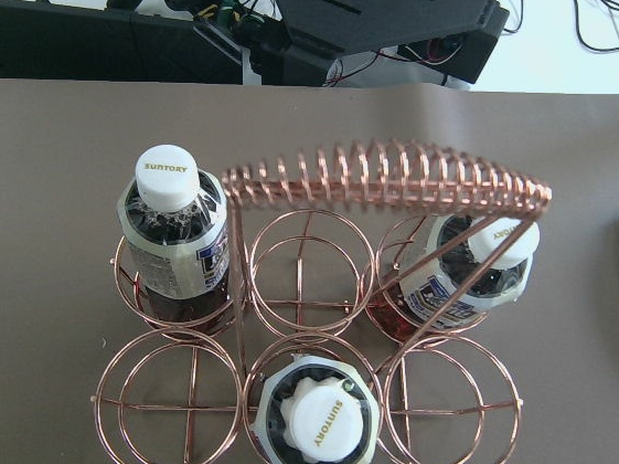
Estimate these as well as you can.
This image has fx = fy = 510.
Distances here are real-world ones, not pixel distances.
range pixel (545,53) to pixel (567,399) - 50.3 cm
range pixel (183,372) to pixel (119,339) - 6.1 cm
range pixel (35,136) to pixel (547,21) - 70.7 cm
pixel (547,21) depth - 76.1 cm
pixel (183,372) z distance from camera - 42.6 cm
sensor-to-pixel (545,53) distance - 73.8 cm
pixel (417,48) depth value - 63.3 cm
